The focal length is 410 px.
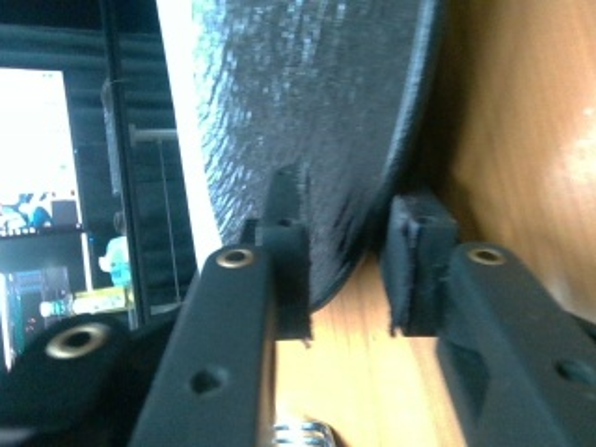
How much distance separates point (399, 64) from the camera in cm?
8.3

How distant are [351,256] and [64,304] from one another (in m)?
1.378

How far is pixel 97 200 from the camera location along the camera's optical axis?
167.3 centimetres

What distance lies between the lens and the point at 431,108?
9.7cm

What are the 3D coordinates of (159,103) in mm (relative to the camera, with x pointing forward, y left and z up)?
(1858, 624, 543)

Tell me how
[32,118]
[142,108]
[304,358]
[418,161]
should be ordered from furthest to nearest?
1. [142,108]
2. [32,118]
3. [304,358]
4. [418,161]

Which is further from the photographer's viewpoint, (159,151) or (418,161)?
(159,151)

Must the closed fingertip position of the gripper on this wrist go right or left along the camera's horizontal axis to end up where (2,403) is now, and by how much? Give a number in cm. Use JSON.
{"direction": "left", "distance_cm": 4.5}

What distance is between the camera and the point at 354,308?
13.9 cm

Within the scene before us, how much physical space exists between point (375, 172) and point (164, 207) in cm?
183.9

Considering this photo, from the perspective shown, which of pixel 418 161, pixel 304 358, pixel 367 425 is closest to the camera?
pixel 418 161

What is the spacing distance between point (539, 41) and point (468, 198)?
0.033 m

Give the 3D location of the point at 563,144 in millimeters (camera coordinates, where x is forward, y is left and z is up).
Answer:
(68, -46, 14)

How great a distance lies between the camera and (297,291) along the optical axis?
81 millimetres

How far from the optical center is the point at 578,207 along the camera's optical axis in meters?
0.067

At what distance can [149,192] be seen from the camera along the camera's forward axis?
181.2 cm

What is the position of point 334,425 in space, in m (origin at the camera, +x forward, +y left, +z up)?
(0.166, -0.015, -0.084)

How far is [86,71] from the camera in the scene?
5.880 feet

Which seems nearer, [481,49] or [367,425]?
[481,49]

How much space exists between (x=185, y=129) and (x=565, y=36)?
430 millimetres

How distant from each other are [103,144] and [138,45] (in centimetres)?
49.5

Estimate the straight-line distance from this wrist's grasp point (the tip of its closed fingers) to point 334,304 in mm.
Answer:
59

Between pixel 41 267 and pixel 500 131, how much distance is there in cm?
176.4

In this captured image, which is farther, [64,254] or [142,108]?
[142,108]

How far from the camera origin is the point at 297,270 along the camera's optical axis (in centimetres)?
8.0

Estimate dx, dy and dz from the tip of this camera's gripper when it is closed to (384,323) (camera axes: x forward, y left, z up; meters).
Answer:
(0.016, -0.016, -0.035)

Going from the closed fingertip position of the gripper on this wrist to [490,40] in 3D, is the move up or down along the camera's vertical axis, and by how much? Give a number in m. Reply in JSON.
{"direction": "up", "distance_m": 0.033}
